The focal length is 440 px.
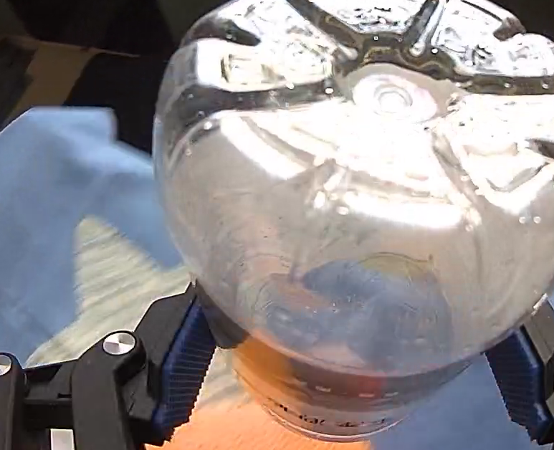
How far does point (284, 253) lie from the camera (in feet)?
0.209

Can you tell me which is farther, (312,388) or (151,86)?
(151,86)

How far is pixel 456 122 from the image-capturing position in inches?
2.58

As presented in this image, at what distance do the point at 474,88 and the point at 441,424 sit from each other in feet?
0.832

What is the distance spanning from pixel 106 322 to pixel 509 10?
74.5cm

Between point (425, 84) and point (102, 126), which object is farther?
point (102, 126)

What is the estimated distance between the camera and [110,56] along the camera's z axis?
123.3cm

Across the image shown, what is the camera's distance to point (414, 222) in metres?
0.058

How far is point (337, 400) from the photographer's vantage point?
8.7 centimetres

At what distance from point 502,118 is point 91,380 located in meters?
0.084

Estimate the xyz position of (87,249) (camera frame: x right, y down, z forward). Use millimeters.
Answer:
(-144, 23, 315)

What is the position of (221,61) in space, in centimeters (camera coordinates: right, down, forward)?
(-1.0, -2.8, 7.4)

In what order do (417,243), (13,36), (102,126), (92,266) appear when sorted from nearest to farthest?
(417,243)
(92,266)
(102,126)
(13,36)

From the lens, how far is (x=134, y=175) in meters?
0.329

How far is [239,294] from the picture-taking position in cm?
7.1

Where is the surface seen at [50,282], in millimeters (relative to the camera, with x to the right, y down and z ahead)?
(-176, 51, 310)

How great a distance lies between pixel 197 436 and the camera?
23.7 cm

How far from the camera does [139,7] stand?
939 millimetres

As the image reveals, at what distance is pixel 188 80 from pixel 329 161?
0.030m

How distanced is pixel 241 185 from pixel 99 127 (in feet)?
1.352

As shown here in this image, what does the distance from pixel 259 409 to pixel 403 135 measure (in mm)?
227

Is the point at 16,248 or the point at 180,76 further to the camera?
the point at 16,248

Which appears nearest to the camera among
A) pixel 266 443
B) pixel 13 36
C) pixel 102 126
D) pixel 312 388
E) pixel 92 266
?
pixel 312 388
